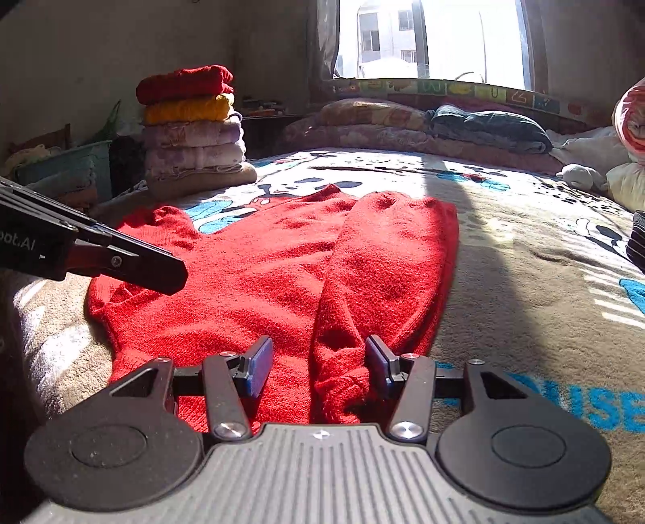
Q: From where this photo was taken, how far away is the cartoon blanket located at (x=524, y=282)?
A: Around 21.4 cm
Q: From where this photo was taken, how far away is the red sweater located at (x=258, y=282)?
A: Around 21.9 cm
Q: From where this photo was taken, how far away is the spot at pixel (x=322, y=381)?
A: Around 13.1 cm
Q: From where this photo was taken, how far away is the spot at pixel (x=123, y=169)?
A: Around 114.0 cm
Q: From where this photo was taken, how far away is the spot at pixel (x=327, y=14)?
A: Around 135.3 cm
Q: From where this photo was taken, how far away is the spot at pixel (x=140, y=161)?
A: Around 118.9 cm
